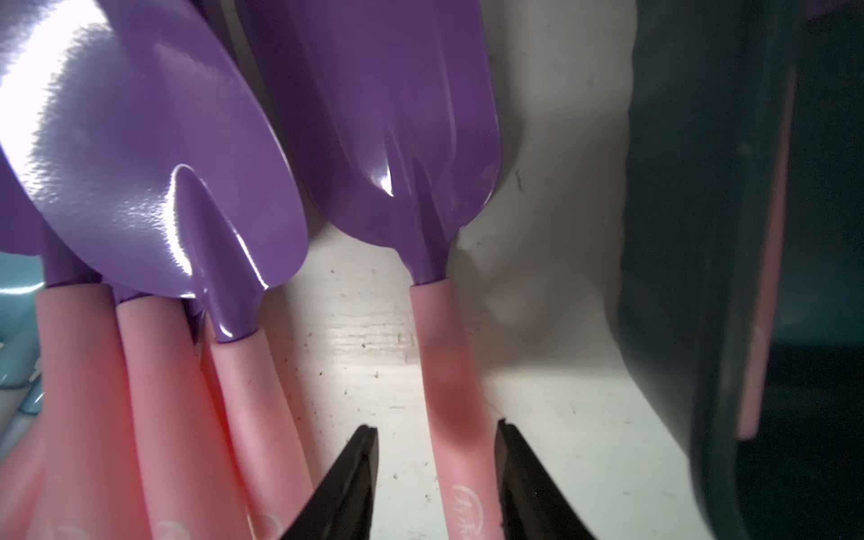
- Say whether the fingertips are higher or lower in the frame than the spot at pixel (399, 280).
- Lower
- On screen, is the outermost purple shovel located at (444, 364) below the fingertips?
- No
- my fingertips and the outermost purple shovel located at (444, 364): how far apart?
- Around 2.3 centimeters
